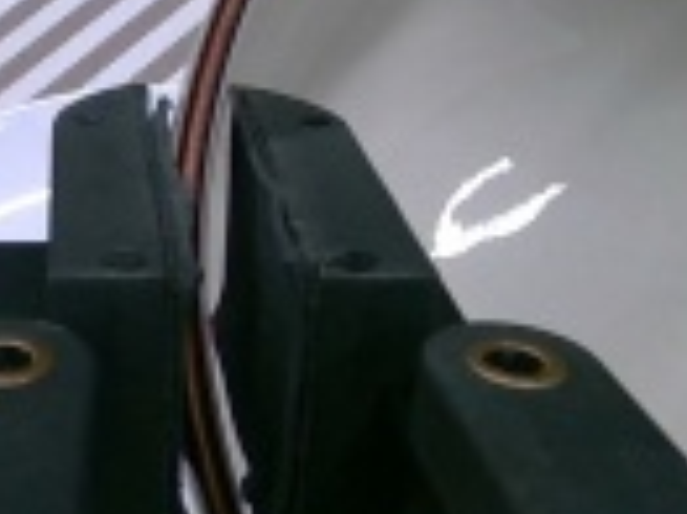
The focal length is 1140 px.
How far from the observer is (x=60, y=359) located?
65mm

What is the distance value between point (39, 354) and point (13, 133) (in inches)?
11.51

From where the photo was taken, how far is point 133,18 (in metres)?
0.395

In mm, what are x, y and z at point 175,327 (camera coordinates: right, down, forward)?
(-11, 5, 73)

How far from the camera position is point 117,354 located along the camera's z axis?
72 millimetres

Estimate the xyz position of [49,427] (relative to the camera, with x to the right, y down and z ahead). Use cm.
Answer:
(-1.6, 0.9, 6.0)

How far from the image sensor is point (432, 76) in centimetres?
13.3

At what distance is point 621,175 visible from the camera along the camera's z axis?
0.142 metres

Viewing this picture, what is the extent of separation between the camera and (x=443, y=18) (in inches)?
5.02

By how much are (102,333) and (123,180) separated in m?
0.014

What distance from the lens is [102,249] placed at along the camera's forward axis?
74 mm

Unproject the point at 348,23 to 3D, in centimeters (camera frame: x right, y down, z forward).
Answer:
(0.0, -2.4, 11.8)

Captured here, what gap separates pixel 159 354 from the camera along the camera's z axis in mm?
72

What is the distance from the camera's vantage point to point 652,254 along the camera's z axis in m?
0.145
